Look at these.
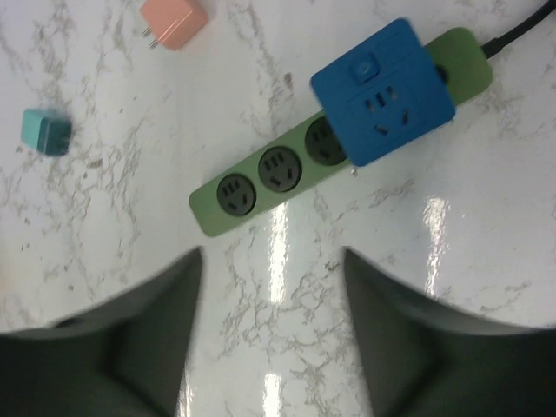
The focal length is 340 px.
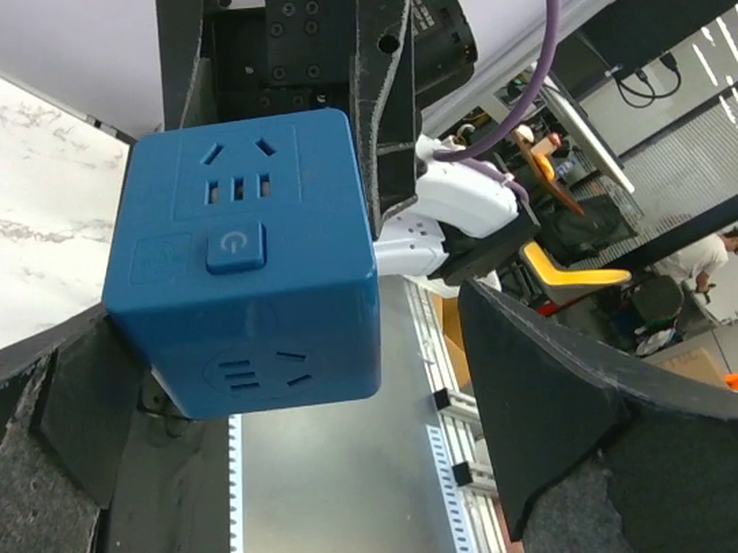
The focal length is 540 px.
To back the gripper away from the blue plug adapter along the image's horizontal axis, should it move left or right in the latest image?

right

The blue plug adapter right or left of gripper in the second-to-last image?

right

